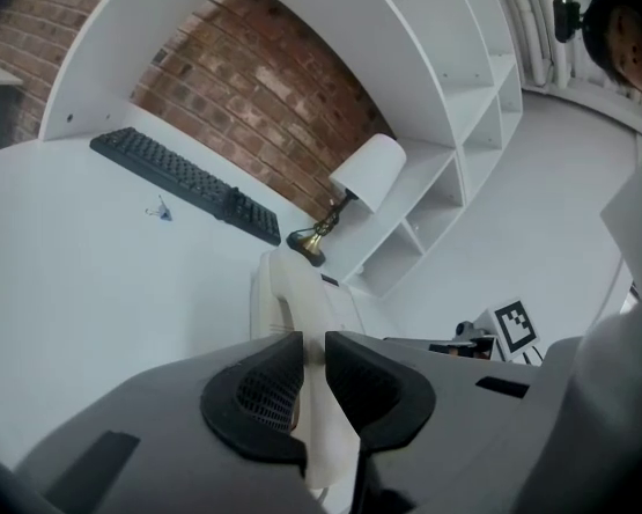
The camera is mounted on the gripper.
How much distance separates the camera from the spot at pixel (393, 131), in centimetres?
51.6 centimetres

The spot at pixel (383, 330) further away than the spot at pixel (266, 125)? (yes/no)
yes

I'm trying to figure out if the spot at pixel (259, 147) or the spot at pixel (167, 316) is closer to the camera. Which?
the spot at pixel (167, 316)

